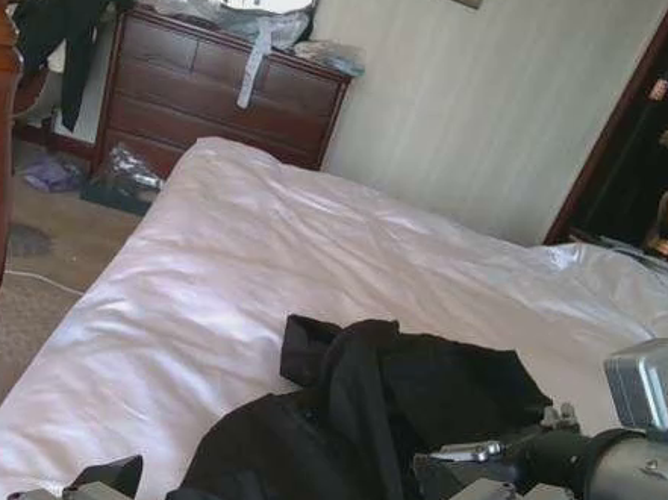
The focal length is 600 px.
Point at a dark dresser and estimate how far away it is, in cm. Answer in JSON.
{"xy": [176, 71], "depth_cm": 290.2}
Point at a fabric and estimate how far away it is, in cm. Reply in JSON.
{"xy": [250, 240], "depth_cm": 96.9}
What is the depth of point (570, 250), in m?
1.772
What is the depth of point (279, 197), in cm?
131.1
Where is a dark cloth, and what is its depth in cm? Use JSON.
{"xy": [65, 5], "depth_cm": 248.0}
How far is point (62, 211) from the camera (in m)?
2.608
